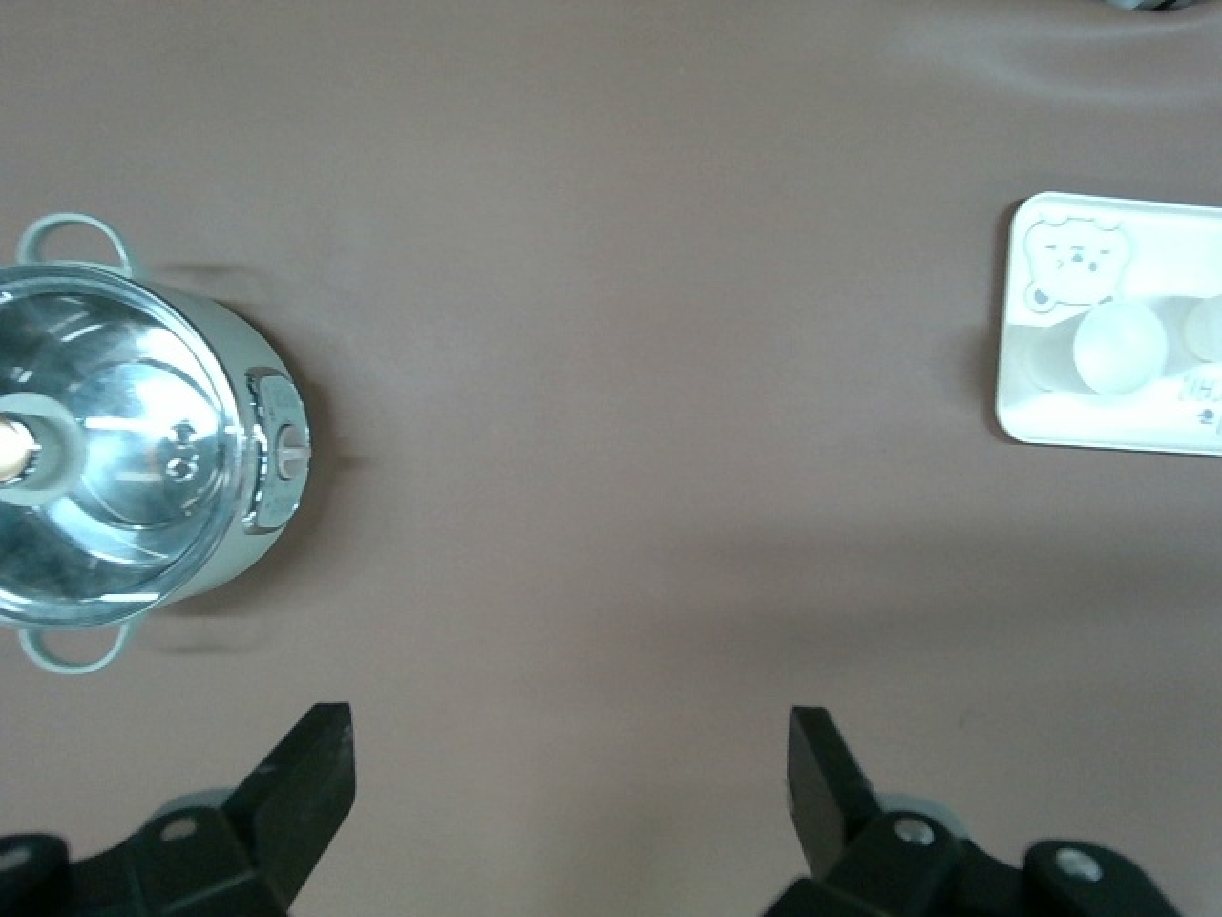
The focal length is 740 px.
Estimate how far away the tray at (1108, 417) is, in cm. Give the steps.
Actual size: about 22.2 cm
Edges: (1106, 448), (1123, 200)
Size in the image = sqrt((1123 - 1106)^2 + (448 - 200)^2) = 249 px
Distance = focal length * actual size / size in the image = 740 * 22.2 / 249 = 66.0 cm
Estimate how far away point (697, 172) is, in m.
0.636
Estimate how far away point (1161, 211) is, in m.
0.659
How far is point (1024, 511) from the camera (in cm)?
67.0
